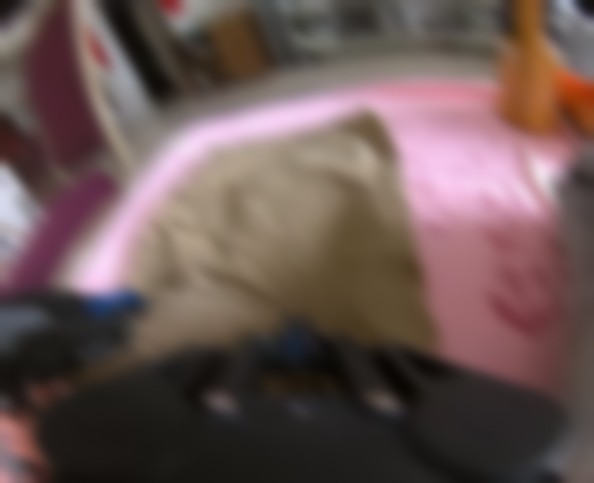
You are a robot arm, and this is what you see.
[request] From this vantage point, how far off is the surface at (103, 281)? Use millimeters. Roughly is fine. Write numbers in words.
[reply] Two hundred forty-nine millimetres.
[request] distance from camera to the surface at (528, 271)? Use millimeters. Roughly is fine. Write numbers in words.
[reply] One hundred fifty-one millimetres.
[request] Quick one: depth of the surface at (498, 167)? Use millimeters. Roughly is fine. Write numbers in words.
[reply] Two hundred ten millimetres.
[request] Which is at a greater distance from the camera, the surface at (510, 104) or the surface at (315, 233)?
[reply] The surface at (510, 104).
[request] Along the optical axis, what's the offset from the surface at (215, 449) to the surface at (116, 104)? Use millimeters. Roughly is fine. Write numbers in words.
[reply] Two thousand three hundred eighty-eight millimetres.
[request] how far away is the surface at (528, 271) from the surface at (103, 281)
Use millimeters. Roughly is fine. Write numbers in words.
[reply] Three hundred ninety-seven millimetres.
